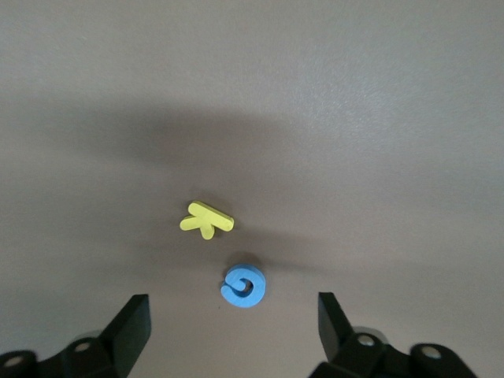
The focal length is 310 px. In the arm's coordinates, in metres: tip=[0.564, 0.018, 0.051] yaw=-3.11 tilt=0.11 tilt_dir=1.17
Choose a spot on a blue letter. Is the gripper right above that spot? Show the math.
Blue letter: pixel (242, 286)
Going straight down, the gripper lands at: (241, 253)
Error right in the picture ≈ 0.000 m
Error up in the picture ≈ -0.022 m
Picture right, in the arm's axes = (cos(yaw), sin(yaw)) = (cos(-3.11), sin(-3.11)) = (-1.000, -0.032)
Picture up, in the arm's axes = (-sin(yaw), cos(yaw)) = (0.032, -1.000)
Move = error right * picture right + error up * picture up = 0.000 * (-1.000, -0.032) + (-0.022) * (0.032, -1.000) = (-0.001, 0.022) m
New position = tip + move = (0.564, 0.018) + (-0.001, 0.022) = (0.563, 0.040) m
Length of the move = sqrt((-0.001)^2 + 0.022^2) = 0.022 m
Lined up (within 0.02 m)? 0.022 >= 0.02, so no
